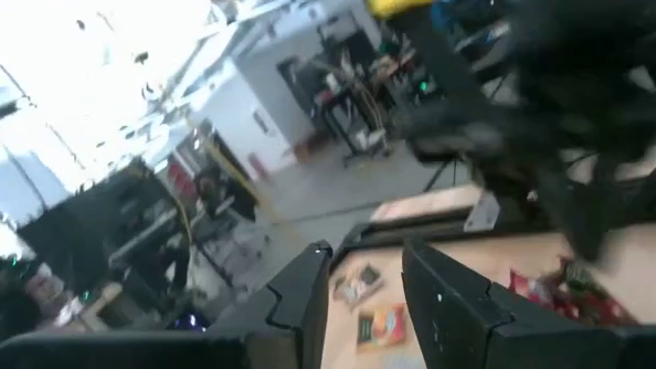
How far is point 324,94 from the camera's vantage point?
493.2cm

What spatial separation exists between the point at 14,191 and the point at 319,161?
3541 mm

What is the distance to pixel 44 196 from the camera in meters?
3.48

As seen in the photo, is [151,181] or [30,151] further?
[30,151]

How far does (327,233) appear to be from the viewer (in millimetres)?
3479

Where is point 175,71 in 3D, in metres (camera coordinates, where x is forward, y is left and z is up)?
(4.403, 1.892, 1.398)

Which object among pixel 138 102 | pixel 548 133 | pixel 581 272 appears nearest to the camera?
pixel 548 133

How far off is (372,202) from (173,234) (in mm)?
1808

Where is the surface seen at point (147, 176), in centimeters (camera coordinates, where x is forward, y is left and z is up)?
(281.6, 143.0, 6.5)

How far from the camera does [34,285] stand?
2.80m

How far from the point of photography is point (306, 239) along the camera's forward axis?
3.67m

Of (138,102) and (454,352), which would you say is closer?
(454,352)

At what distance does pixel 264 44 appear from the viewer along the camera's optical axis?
4796 mm

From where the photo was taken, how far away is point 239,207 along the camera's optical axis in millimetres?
4056

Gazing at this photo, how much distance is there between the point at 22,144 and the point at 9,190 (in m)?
0.52

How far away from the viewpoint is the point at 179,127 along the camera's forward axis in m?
4.42

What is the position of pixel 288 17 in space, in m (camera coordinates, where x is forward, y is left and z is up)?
(4.802, 0.530, 2.251)

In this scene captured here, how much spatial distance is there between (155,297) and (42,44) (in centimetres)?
292.4

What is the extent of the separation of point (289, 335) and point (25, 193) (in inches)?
173.96

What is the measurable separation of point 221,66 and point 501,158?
16.316 ft

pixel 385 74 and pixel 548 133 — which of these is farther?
pixel 385 74

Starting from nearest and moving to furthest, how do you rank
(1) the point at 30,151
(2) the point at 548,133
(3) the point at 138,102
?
1. (2) the point at 548,133
2. (1) the point at 30,151
3. (3) the point at 138,102

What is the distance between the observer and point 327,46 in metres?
4.88
